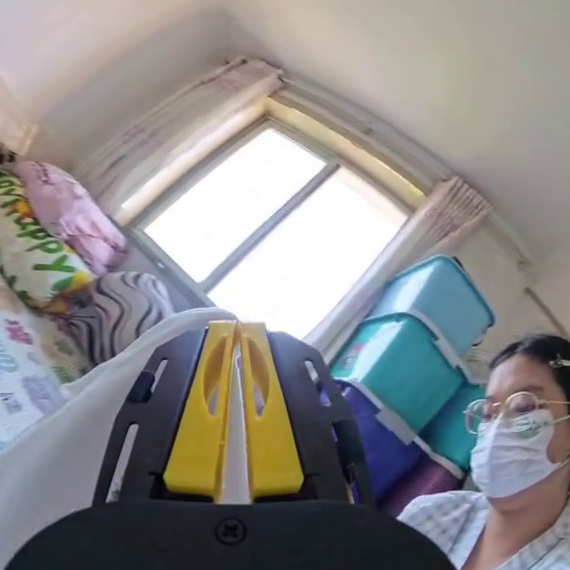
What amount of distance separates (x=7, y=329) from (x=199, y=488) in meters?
1.19

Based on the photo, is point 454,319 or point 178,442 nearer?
point 178,442

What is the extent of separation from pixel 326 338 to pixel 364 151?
1.73m

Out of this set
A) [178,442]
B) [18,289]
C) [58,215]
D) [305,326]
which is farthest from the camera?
[305,326]

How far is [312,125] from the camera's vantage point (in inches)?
95.80

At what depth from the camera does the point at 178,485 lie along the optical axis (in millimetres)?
52

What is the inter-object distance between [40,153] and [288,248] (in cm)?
226.0

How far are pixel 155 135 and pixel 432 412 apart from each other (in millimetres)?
2601

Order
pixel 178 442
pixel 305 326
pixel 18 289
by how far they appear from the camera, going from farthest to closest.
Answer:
1. pixel 305 326
2. pixel 18 289
3. pixel 178 442

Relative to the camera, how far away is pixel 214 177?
231.7cm

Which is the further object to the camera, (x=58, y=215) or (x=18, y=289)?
(x=58, y=215)

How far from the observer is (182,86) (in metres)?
2.28

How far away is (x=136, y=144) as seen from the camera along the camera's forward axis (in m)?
1.93

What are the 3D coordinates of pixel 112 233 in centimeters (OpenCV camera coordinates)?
(-109.3, -36.2, 155.6)

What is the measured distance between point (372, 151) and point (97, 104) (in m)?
2.43

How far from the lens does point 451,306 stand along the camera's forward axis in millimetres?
1093

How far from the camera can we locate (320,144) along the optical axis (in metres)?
2.57

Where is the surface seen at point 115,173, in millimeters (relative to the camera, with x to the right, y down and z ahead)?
(-1299, -933, 1851)

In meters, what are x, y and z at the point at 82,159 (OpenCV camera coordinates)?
(-1.748, -1.196, 1.923)

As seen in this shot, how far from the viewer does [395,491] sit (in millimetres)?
819

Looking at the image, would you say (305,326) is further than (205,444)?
Yes

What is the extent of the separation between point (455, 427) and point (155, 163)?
2.47m

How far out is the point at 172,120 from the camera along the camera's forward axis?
80.21 inches
